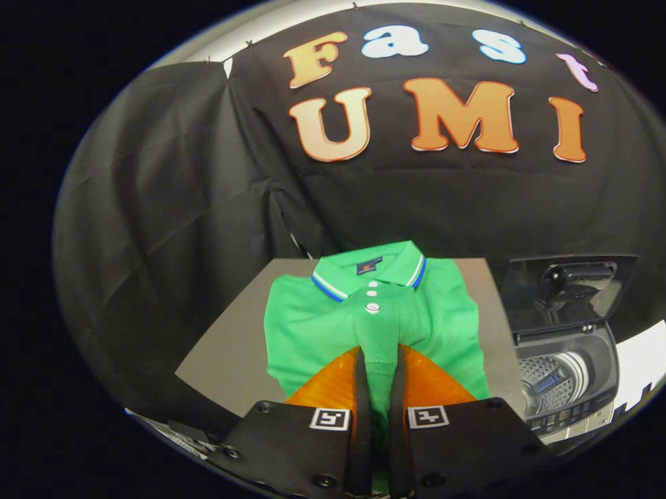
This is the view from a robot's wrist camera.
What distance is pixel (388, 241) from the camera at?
34.6 inches
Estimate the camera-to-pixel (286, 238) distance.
38.2 inches
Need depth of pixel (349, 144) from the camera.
28.0 inches
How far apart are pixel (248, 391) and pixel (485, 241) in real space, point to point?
35.2 inches
